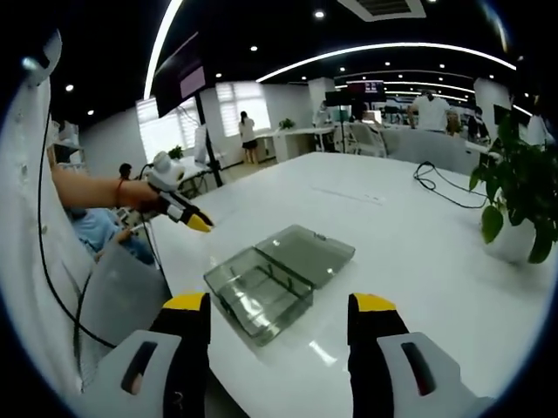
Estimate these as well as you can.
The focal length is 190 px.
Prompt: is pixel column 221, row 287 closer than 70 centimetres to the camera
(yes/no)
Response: yes

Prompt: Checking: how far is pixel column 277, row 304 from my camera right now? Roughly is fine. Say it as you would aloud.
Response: twenty-seven centimetres

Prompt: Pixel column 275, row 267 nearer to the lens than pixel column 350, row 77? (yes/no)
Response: yes

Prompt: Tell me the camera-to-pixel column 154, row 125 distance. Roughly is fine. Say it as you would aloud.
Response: three hundred fifty-eight centimetres

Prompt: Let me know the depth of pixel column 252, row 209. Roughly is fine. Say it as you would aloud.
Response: sixty-one centimetres

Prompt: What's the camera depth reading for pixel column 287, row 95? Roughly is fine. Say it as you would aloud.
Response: five hundred forty-two centimetres

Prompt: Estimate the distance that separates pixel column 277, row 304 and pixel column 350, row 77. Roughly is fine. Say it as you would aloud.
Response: six hundred sixty-nine centimetres

